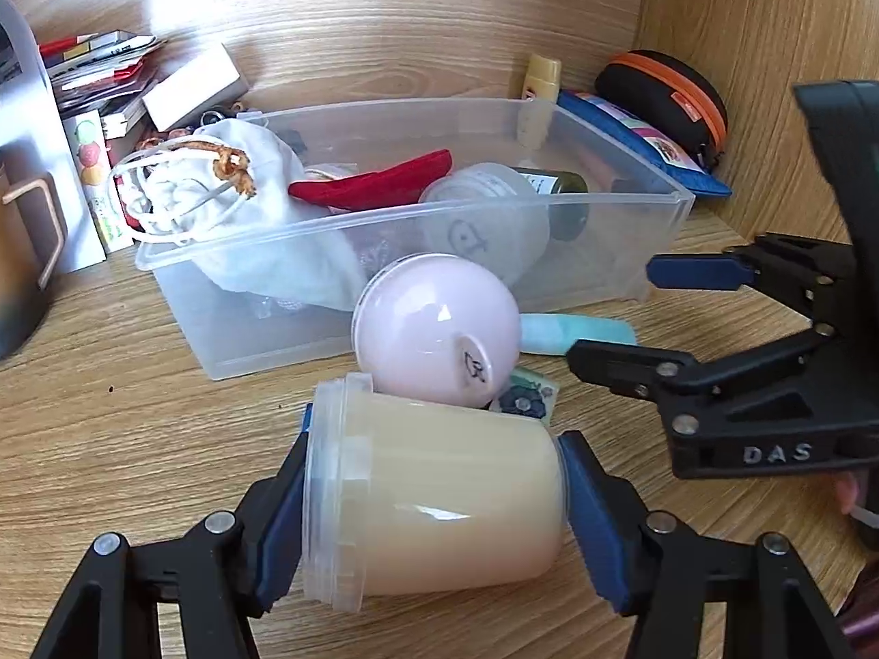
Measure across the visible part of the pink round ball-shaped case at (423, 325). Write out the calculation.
Real size ≈ 6.0 cm
Edges: (354, 314), (520, 341)
Size in pixels = √((520 - 354)² + (341 - 314)²) = 168 px
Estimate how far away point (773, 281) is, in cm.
14.5
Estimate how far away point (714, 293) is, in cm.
25.8
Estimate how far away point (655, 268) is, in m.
0.202
